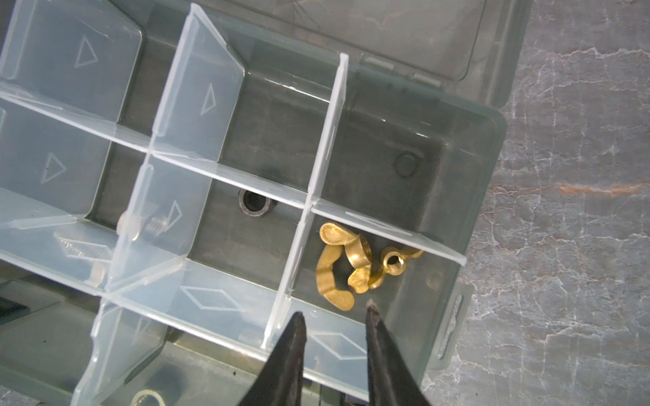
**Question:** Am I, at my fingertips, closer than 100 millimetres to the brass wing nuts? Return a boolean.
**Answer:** true

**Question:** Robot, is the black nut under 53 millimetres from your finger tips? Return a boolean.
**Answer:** false

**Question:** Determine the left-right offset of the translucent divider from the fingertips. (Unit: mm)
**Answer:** 24 millimetres left, approximately.

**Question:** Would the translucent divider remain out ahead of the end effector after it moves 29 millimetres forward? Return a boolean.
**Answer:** false

